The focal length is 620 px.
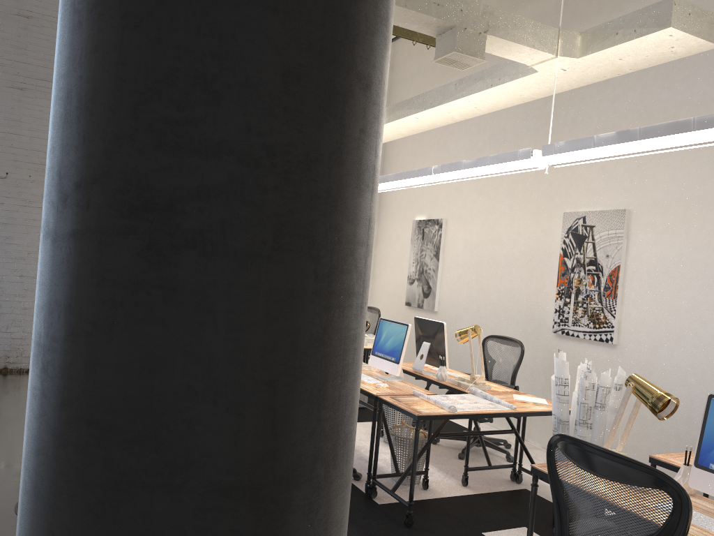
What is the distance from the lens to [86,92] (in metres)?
0.81

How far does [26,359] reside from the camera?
745cm

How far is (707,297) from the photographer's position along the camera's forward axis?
4.72 m

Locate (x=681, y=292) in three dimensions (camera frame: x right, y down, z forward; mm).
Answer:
(2580, 115, 4914)

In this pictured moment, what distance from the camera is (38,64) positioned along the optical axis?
7336 mm

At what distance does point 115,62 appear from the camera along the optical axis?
0.79 meters

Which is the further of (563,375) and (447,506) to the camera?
(447,506)

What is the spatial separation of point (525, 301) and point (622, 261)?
128 cm

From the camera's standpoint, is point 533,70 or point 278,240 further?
point 533,70

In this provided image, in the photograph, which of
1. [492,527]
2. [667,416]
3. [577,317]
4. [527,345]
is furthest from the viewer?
[527,345]

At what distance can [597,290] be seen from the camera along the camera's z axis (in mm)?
5597

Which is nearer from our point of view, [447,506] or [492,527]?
[492,527]

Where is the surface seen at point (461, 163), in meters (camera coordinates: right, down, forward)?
(0.82, -0.89, 4.86)

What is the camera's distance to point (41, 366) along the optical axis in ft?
2.82

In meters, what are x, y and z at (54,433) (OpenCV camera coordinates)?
(-0.40, 0.21, 0.83)

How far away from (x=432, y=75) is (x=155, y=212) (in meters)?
8.20

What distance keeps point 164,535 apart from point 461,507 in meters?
3.89

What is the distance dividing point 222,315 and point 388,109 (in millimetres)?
5790

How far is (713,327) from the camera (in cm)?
466

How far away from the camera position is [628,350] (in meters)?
5.32

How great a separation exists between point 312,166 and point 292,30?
18cm

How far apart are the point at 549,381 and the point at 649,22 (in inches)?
141

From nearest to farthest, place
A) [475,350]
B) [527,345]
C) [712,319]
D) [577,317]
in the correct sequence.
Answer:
1. [712,319]
2. [577,317]
3. [527,345]
4. [475,350]
